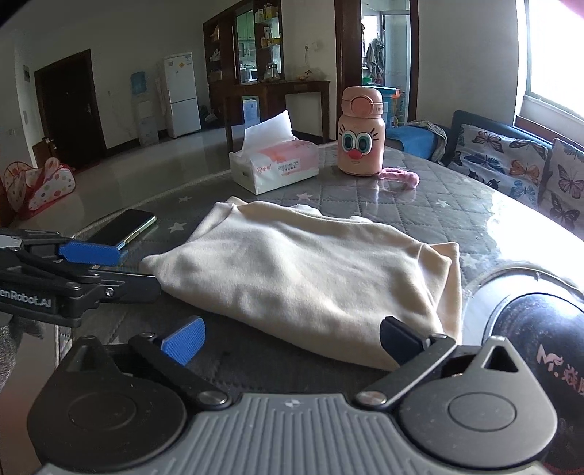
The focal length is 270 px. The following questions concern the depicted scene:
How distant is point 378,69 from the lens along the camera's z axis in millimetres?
3155

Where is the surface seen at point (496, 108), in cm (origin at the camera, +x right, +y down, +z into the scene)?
(136.4, -96.4, 123.2)

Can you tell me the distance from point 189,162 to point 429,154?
2497 mm

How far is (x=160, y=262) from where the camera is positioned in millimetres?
231

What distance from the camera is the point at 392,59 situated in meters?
3.114

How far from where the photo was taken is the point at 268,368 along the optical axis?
6.97 inches

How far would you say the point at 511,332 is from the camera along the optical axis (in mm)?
180

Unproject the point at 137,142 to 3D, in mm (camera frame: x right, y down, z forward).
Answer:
(-2679, -1922, 3878)

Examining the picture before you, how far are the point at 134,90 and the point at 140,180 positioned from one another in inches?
91.60

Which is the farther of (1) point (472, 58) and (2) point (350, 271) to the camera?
(1) point (472, 58)

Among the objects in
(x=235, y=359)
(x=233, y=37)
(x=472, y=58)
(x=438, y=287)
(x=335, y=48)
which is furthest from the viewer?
(x=233, y=37)

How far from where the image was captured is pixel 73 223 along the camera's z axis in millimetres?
1935

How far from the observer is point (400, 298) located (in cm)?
19.1

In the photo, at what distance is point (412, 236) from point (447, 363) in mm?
247

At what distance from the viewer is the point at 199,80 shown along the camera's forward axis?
12.603ft

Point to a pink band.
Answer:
(399,175)

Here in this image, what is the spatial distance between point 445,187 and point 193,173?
2485 millimetres

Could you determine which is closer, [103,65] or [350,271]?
[350,271]
